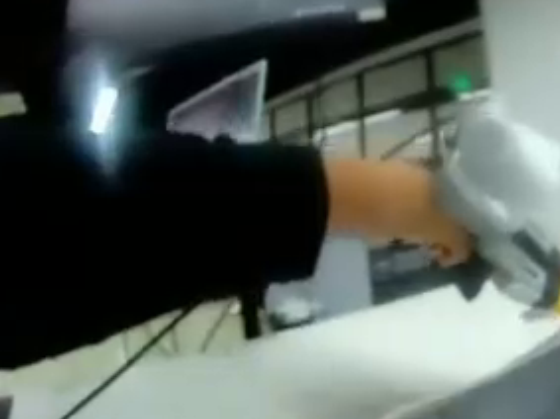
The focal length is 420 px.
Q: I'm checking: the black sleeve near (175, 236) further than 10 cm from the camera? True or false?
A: true
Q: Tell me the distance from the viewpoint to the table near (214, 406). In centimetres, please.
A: approximately 36.5 cm
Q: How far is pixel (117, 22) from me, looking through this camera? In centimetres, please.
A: approximately 68.6 cm
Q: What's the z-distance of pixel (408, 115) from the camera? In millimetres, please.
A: approximately 4065 mm
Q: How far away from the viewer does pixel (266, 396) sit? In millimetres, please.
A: approximately 383 mm
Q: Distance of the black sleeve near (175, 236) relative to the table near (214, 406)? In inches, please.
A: approximately 8.4 in
